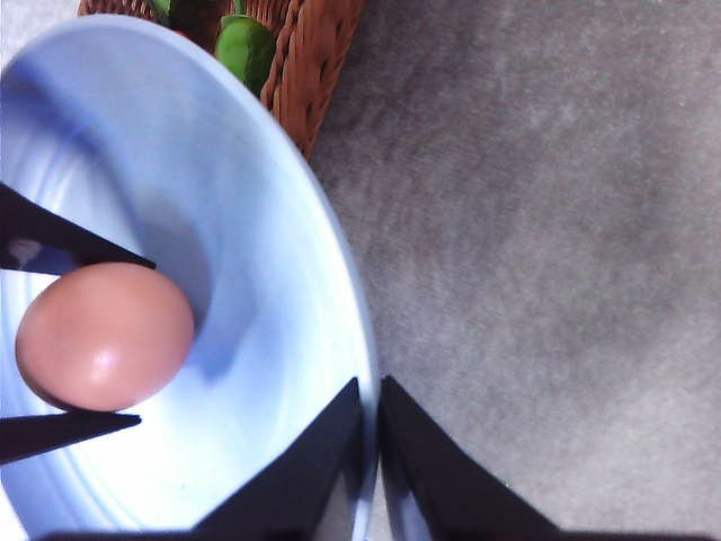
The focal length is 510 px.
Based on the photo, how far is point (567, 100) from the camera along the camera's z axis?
0.206 metres

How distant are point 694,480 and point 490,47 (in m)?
0.187

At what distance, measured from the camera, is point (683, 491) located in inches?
7.01

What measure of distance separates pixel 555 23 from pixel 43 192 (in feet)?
0.685

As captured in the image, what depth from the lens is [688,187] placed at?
0.596ft

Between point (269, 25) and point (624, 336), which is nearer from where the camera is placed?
point (624, 336)

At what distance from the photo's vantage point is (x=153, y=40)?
0.441 ft

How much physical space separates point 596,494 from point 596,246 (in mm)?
94

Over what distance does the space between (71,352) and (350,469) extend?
0.093 metres

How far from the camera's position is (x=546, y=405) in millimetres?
205

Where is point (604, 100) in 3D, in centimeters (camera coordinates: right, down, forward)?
(9.1, -6.5, 19.9)

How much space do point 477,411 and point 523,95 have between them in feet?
0.449

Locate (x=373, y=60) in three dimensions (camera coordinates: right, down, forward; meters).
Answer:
(0.002, -0.106, 0.260)

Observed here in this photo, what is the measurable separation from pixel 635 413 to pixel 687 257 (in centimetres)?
5.9

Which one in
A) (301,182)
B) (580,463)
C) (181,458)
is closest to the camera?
(301,182)

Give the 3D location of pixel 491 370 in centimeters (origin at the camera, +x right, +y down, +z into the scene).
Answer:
(5.2, 4.3, 21.8)

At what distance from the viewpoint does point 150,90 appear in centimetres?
14.9

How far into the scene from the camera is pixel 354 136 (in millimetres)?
265

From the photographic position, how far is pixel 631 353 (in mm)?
189

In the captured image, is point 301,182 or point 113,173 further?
point 113,173

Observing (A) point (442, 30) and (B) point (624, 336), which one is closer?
(B) point (624, 336)

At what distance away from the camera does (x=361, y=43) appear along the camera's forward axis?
265 millimetres

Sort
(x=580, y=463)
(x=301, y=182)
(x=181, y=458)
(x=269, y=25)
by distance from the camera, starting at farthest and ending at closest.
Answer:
(x=269, y=25) > (x=580, y=463) > (x=181, y=458) > (x=301, y=182)
